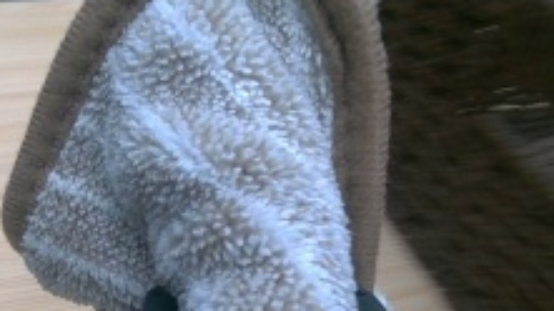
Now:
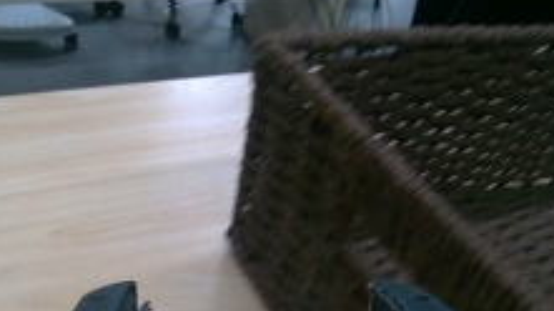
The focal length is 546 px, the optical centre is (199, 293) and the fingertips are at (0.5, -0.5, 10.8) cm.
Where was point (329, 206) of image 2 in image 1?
[473, 73]
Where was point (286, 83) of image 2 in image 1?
out of view
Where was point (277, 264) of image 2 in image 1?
[397, 155]
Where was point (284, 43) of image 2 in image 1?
out of view
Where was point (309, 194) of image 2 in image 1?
[448, 66]
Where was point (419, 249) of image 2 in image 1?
out of view
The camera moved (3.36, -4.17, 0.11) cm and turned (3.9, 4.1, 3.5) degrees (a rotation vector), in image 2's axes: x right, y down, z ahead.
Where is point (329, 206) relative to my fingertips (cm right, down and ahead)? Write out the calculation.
In image 1: (473, 73)
Lens distortion: small
With the camera's turn undone = (473, 73) rotated by (-3.9, -4.1, -3.5) degrees = (408, 107)
Shift in y = 107 - 206 = -99 px
Pixels from centre = 107 - 293 = -186 px
Depth = (focal length * move down - pixels from centre * move ahead) / shift = (546 * (-4.17) - (-186) * 0.11) / (-99) = (-2276.82 - (-20.46)) / (-99) = -2256.36 / (-99) = 22.8 cm
Right of the camera = (x - centre x) * depth / focal length = (329 - 199) * 22.8 / 546 = 5.4 cm
Down from the camera = (y - centre y) * depth / focal length = (206 - 293) * 22.8 / 546 = -3.6 cm
From the fingertips = (right, down, depth) - fingertips = (5.4, -3.6, 22.8) - (0.5, -0.5, 10.8) = (4.9, -3.1, 12.0) cm
Between the fingers? no
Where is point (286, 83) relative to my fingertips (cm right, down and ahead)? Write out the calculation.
In image 1: out of view, so can't triangulate
Depth ~ 23.6 cm
Right of the camera = (x - centre x) * depth / focal length = (286 - 199) * 23.6 / 546 = 3.8 cm
Down from the camera = (y - centre y) * depth / focal length = (83 - 293) * 23.6 / 546 = -9.1 cm
From the fingertips = (right, down, depth) - fingertips = (3.8, -9.1, 23.6) - (0.5, -0.5, 10.8) = (3.3, -8.6, 12.8) cm
Between the fingers? no
